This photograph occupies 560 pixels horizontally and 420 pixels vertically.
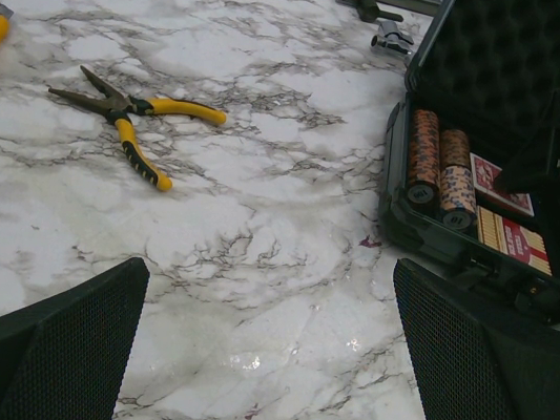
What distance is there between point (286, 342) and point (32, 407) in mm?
271

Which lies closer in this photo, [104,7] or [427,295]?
[427,295]

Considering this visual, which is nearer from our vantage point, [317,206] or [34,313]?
[34,313]

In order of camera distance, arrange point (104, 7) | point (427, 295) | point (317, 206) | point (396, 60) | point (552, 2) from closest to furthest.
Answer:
1. point (427, 295)
2. point (317, 206)
3. point (104, 7)
4. point (552, 2)
5. point (396, 60)

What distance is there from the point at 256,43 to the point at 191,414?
44.0cm

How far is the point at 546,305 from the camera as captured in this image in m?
0.404

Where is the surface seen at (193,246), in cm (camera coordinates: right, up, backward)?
(-7.4, -3.1, -35.7)

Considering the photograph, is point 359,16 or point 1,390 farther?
point 359,16

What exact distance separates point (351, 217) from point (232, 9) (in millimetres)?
335

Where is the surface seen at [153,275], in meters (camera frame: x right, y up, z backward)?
(-0.101, -0.053, -0.332)

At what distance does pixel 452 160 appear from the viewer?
46.9 centimetres

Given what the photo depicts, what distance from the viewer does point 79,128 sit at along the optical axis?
1.245ft

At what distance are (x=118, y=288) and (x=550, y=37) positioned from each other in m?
0.618

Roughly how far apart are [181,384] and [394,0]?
705 mm

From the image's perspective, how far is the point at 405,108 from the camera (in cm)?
48.3

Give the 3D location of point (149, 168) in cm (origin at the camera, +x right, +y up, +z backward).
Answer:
(-11.4, 3.6, -36.4)

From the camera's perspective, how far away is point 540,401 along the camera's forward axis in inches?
2.54

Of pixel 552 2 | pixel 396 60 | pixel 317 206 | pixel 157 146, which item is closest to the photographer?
pixel 157 146

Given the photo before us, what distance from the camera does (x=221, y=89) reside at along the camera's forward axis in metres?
0.470

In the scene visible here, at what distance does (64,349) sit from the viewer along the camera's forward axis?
96 mm

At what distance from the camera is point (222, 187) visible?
15.73 inches

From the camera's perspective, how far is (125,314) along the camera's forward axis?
0.430 feet

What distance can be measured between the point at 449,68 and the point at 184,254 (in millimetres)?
407
